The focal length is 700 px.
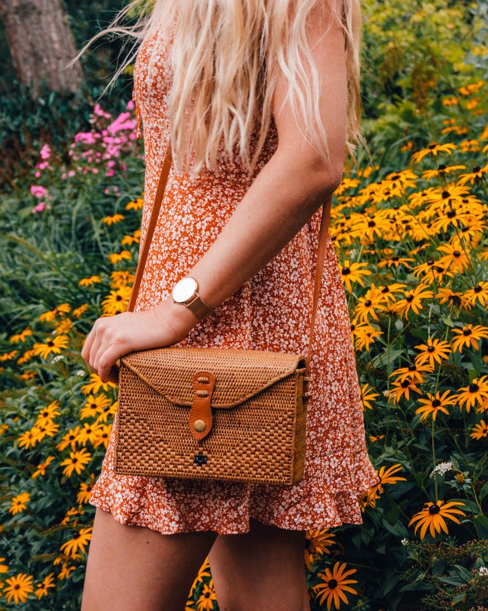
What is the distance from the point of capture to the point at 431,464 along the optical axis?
211 centimetres

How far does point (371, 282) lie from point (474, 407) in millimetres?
756

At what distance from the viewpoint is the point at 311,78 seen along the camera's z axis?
117 cm

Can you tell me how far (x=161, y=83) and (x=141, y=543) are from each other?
0.86 metres

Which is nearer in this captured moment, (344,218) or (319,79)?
(319,79)

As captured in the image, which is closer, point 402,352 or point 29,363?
point 402,352

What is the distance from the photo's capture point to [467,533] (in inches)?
82.7

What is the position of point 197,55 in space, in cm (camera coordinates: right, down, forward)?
(-8, -44, 122)

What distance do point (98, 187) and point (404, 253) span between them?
283cm

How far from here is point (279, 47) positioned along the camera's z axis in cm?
119

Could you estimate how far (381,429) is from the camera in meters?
2.32

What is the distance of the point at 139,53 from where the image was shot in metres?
1.36

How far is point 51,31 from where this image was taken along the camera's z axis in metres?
7.35

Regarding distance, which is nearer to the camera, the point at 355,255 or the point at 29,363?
the point at 355,255

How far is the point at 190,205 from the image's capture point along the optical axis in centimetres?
133

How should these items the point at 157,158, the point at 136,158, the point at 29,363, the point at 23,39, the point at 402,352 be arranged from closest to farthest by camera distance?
the point at 157,158
the point at 402,352
the point at 29,363
the point at 136,158
the point at 23,39

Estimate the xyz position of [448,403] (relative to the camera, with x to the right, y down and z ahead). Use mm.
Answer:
(577, 275, 1962)

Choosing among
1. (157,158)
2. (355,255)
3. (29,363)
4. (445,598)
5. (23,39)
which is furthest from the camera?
(23,39)

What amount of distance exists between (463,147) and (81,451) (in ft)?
7.69

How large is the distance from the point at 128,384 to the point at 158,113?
522mm

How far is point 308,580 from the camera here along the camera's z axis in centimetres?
214

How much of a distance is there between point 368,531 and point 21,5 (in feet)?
22.8

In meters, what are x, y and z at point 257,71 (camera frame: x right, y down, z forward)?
(0.02, -0.41, 1.23)
